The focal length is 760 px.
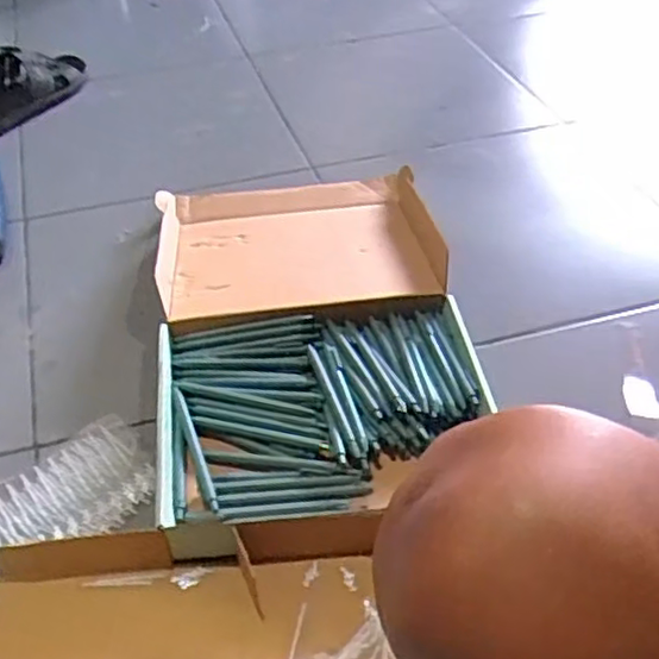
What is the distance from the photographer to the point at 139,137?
1.178 m

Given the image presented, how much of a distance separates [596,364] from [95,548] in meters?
0.531

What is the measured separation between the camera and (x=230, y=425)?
0.705m

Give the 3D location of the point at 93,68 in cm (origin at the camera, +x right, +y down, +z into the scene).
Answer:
(-52.2, -57.6, 167.7)

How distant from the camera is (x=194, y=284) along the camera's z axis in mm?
839

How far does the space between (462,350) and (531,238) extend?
13.23 inches

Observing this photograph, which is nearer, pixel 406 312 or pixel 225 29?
pixel 406 312

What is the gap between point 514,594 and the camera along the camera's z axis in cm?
20.5

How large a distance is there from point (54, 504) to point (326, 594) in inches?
10.07

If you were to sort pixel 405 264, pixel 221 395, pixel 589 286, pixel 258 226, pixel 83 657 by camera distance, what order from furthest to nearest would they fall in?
pixel 589 286 > pixel 258 226 > pixel 405 264 > pixel 221 395 > pixel 83 657

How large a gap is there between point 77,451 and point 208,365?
0.149 m

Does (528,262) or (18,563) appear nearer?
(18,563)

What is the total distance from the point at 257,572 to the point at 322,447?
12.9 centimetres

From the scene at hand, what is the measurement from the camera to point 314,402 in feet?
2.361

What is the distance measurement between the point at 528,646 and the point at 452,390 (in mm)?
518

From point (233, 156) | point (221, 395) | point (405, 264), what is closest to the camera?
point (221, 395)

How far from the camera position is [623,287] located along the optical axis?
3.384ft

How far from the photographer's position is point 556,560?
20.6 cm

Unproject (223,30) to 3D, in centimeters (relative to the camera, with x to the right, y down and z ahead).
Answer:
(-19.2, -53.7, 137.5)

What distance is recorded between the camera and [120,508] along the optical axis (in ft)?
2.158

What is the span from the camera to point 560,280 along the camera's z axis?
1.030 m

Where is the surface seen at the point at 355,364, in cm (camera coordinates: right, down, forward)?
(2.5, 3.5, 74.5)

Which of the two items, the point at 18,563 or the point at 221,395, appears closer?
the point at 18,563
